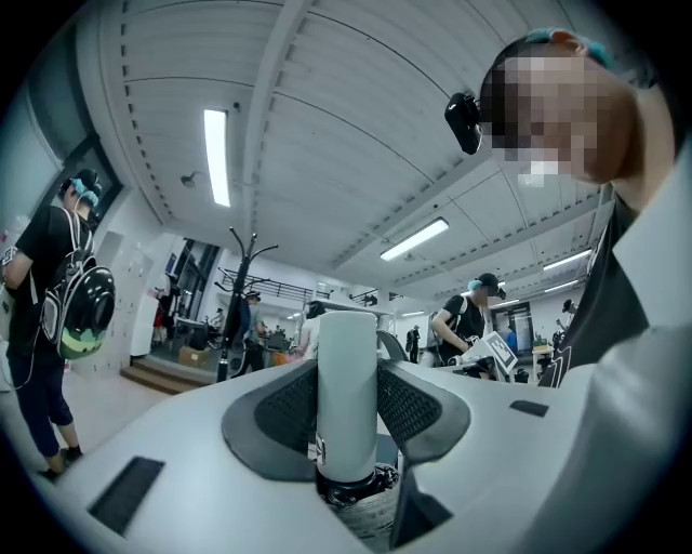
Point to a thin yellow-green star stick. I don't see a thin yellow-green star stick.
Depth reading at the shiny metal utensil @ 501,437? I can't answer that: there isn't a shiny metal utensil in the photo.
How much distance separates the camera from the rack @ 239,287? Roughly 0.82m
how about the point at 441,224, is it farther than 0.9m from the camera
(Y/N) Y
